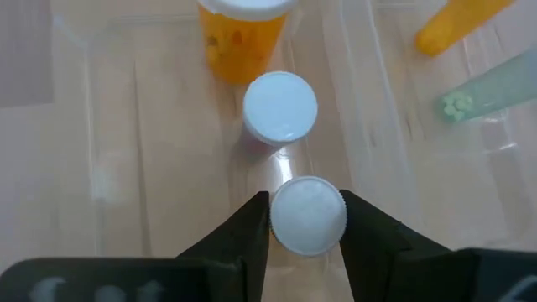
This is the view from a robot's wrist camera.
**How far must the arm move sideways so the gripper is aligned with the white cap seen at column 308, row 216? [centimeters] Use a full sentence.**
The lateral move that lines the hand up with the white cap seen at column 308, row 216 is 0.2 centimetres to the right.

